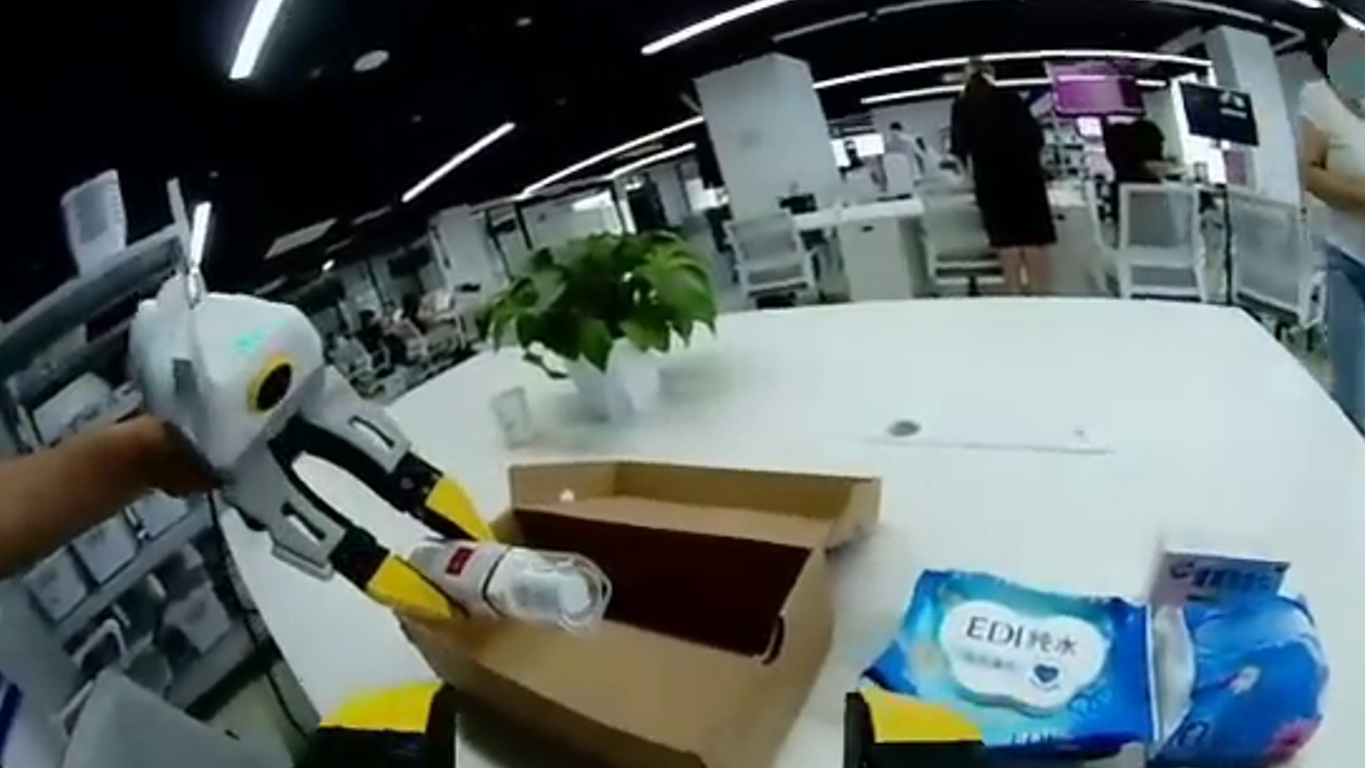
Someone says the plant is nearer to the camera than the blue packet @ (1043, 666). Are they right?
no
After a left-right mirror of this image, would the blue packet @ (1043, 666) sit in the left or right half?
left
If the blue packet @ (1043, 666)'s image x-coordinate (increasing rightward) were mistakenly reported using the plant's, would the value be too small or too large?
too small
Consider two claims. First: the blue packet @ (1043, 666) is farther from the lens than the plant. Second: the plant is farther from the lens than the blue packet @ (1043, 666). Which one is correct, the second claim or the first claim?
the second claim
